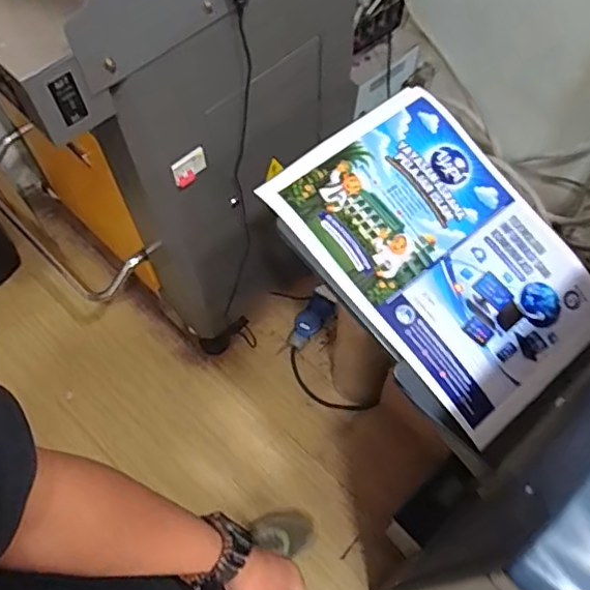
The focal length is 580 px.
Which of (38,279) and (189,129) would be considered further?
(38,279)

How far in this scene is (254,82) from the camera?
3.250 feet

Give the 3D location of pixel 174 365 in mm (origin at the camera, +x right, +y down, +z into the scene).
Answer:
(-324, 195, 1552)

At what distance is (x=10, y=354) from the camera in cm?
157.3

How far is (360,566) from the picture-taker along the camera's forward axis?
127.1 cm

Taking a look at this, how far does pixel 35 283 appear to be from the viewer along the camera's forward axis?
168.3 cm

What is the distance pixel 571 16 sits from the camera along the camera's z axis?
55.07 inches

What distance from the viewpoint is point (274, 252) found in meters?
1.712

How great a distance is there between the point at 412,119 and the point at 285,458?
0.889m

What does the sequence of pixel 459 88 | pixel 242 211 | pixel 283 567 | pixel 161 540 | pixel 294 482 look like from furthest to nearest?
pixel 459 88 > pixel 294 482 > pixel 242 211 > pixel 283 567 > pixel 161 540

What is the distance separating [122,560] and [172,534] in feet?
0.136

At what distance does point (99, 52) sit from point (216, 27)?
0.189 meters

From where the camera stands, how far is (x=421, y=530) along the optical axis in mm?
1100

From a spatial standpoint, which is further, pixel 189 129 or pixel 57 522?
pixel 189 129

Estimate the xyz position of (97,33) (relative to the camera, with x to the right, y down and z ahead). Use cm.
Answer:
(-22.9, -30.1, 72.3)

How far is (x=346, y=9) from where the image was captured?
1025 mm

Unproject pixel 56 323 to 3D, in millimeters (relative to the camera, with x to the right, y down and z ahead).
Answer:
(-661, 84, 1626)

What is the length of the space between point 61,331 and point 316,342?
2.307 feet

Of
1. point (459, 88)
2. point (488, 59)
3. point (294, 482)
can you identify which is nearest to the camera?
point (294, 482)

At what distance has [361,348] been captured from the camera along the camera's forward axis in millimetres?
1512

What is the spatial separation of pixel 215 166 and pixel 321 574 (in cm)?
91.7

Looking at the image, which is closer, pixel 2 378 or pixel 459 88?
pixel 2 378

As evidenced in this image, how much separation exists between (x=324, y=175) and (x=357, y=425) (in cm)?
79.1
